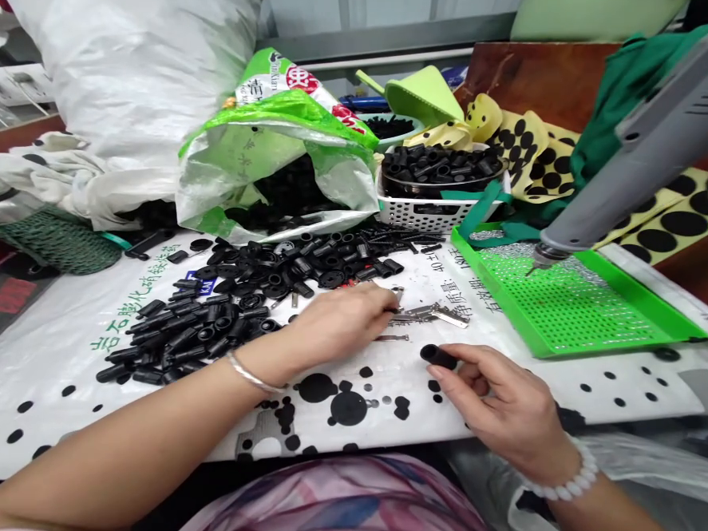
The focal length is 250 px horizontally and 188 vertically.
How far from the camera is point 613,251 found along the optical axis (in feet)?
1.08

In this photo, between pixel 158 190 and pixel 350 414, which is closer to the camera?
pixel 350 414

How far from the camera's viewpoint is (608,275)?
31.9 centimetres

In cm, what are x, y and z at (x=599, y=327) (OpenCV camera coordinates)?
(26.8, 9.0, 28.4)

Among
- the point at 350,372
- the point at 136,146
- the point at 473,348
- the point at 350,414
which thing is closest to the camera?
the point at 473,348

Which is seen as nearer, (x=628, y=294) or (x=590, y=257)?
(x=628, y=294)

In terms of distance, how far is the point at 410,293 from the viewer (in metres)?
0.34

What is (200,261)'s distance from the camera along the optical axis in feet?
1.39

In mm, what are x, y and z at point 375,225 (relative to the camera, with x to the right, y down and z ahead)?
(33, -86, 397)

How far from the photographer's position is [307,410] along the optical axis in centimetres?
23.8

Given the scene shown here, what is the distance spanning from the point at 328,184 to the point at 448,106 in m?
0.32

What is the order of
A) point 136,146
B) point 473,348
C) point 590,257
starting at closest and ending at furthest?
point 473,348 → point 590,257 → point 136,146

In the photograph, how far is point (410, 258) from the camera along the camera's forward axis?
0.39 m

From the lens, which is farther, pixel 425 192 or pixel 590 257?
pixel 425 192

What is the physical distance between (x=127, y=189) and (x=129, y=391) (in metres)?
0.35

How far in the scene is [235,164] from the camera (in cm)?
29.5

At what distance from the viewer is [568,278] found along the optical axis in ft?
1.09

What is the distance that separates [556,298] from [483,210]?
0.17 m

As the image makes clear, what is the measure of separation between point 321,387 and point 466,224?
308mm

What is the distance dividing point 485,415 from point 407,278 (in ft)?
0.69

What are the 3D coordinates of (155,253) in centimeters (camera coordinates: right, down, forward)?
(-36.4, -2.9, 44.2)

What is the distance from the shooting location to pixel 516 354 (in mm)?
274

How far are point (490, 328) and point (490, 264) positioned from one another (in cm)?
12.2
